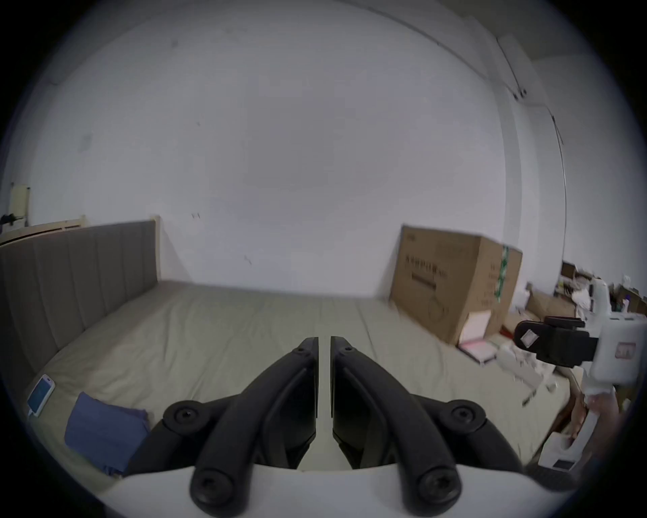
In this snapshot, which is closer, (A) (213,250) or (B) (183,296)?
(B) (183,296)

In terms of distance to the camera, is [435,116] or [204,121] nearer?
[204,121]

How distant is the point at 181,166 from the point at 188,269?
0.61 m

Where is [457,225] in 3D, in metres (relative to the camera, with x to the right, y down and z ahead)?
(1.068, -0.272, 1.273)

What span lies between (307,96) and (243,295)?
121.6cm

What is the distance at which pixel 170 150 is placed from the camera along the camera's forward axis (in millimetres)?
773

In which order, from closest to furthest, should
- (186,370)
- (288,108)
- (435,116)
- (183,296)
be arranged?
(186,370), (183,296), (288,108), (435,116)

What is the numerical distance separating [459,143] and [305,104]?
1.26 meters

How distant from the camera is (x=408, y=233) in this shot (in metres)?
1.13

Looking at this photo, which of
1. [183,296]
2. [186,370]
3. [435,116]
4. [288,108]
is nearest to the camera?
[186,370]

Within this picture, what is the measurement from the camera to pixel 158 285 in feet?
2.68

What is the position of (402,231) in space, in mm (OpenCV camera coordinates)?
(521, -187, 1186)

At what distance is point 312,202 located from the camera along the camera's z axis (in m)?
1.04

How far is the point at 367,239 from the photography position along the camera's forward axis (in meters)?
1.16

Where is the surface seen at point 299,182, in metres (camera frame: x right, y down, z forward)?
(-0.133, -0.429, 0.999)

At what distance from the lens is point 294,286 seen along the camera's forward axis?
111.1 centimetres

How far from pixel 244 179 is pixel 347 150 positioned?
61.3cm

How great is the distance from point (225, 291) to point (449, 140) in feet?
6.25

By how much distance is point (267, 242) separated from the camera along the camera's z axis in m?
1.03

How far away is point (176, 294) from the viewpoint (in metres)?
0.77

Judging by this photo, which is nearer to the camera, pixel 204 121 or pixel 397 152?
pixel 204 121

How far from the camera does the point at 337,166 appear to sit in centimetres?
102.1

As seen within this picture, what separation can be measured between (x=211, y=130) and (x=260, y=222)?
0.65m
